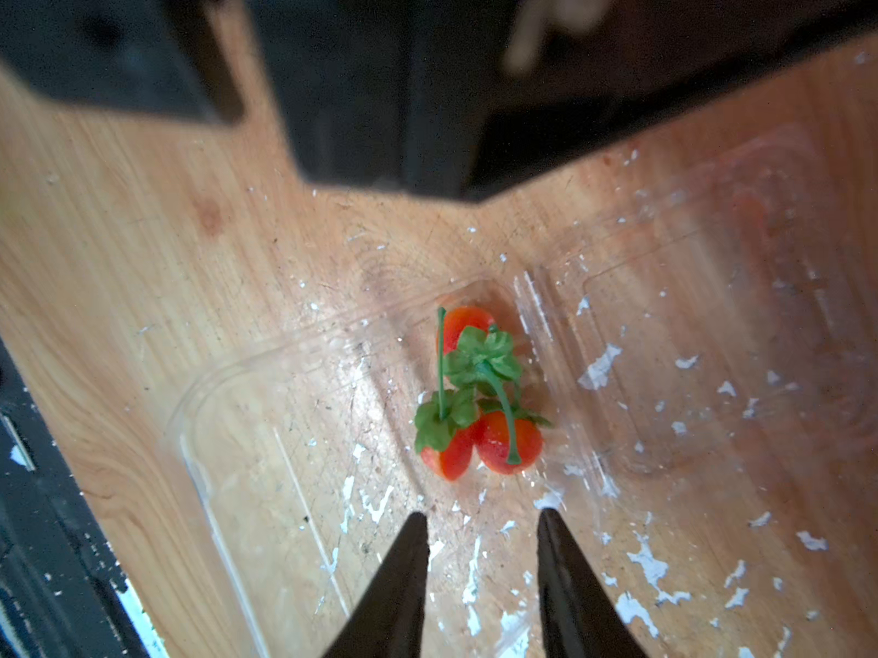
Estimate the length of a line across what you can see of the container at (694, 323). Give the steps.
Actual size ≈ 28.4 cm
Opposite edges: (224, 574), (874, 302)
Size in the image = √((874 - 224)² + (574 - 302)²) = 705 px
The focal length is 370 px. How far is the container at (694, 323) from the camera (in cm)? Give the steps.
Distance from the camera = focal length · actual size / size in the image = 370 · 28.4 / 705 = 14.9 cm
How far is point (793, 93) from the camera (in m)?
0.137
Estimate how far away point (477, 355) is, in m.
0.125
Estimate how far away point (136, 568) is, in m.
0.167
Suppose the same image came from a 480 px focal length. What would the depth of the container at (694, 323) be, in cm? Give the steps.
Distance from the camera = focal length · actual size / size in the image = 480 · 28.4 / 705 = 19.3 cm
